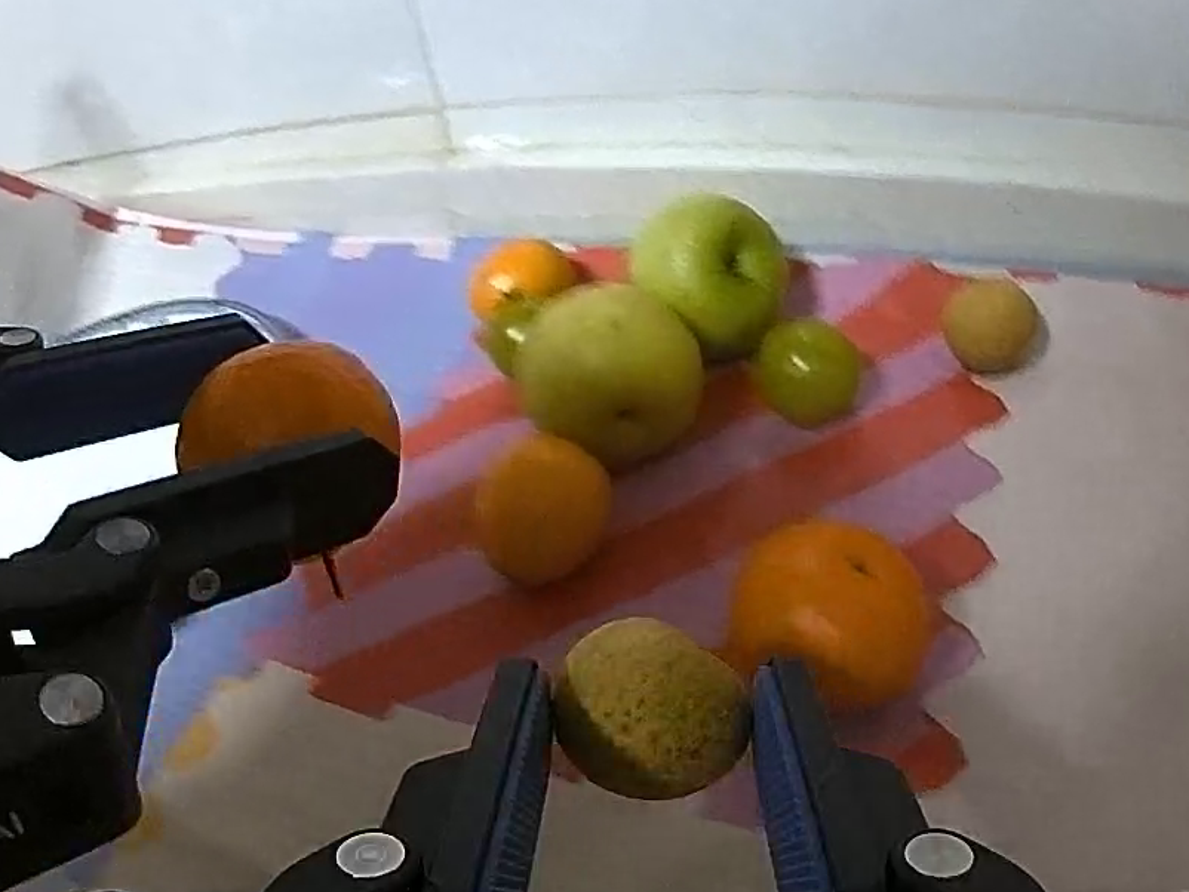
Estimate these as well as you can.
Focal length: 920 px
Query: Toward the orange fruit near (839,597): does the small tan fruit near (650,711) go closer to the camera or farther from the camera?
(A) closer (B) farther
Result: (B) farther
Query: Toward the orange fruit near (839,597): must the small tan fruit near (650,711) shift left or right in the frame?
(A) left (B) right
Result: (B) right
Query: To reach where the small tan fruit near (650,711) sits, must the small yellow fruit near (988,323) move closer to the camera or farther from the camera?
(A) closer (B) farther
Result: (A) closer
Query: left or right: which way should the small yellow fruit near (988,323) move to be centred horizontally in the shot?
(A) left (B) right
Result: (A) left
Query: Picture-wise, does getting the small yellow fruit near (988,323) to the orange fruit near (839,597) require moving it down or up?
(A) down (B) up
Result: (A) down
Query: Is the small tan fruit near (650,711) under 1.6 centimetres wide?
(A) Yes (B) No
Result: (B) No
